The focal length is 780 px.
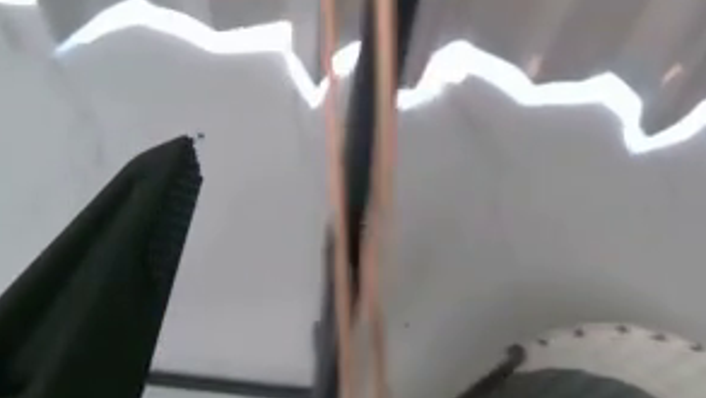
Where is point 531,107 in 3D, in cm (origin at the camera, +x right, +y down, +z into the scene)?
(31.7, -16.2, 134.6)

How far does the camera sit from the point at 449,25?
4.160 ft

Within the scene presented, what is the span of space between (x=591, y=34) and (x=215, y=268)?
0.712m

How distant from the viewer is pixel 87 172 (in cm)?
124.2

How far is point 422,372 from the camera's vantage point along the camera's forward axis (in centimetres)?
115.5

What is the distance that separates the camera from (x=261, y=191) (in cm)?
125.1

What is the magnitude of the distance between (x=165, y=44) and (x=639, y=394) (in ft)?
3.067

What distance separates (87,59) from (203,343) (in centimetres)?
51.9

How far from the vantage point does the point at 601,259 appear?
4.088 feet

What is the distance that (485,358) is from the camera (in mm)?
1165

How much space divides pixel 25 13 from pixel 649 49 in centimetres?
104.1

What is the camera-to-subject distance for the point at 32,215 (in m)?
1.210

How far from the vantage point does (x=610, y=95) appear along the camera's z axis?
4.420 feet

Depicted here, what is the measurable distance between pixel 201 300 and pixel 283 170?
0.797 feet

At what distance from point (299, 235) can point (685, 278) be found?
637mm

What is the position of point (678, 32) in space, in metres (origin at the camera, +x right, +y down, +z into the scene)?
(0.515, -0.263, 1.174)

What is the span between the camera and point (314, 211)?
124.0 centimetres

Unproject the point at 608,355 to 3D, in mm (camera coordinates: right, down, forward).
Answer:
(259, 158, 767)
